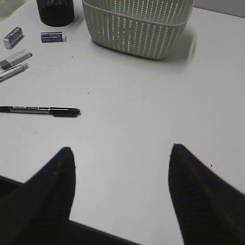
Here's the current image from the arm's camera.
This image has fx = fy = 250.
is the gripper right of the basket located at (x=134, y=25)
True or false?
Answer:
false
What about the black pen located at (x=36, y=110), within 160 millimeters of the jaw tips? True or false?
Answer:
false
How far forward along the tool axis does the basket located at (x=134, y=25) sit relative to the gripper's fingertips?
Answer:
approx. 37.5 centimeters
